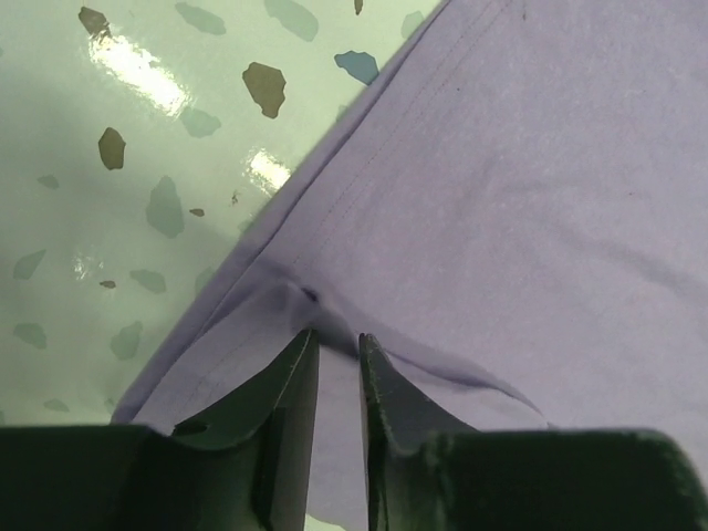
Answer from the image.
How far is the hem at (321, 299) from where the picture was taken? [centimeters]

19.1 centimeters

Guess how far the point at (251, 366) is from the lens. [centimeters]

18.7 centimeters

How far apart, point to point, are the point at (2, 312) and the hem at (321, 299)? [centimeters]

11.6 centimeters

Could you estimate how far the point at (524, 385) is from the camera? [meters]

0.249 meters

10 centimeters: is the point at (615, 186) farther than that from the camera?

yes

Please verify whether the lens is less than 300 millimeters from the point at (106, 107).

yes

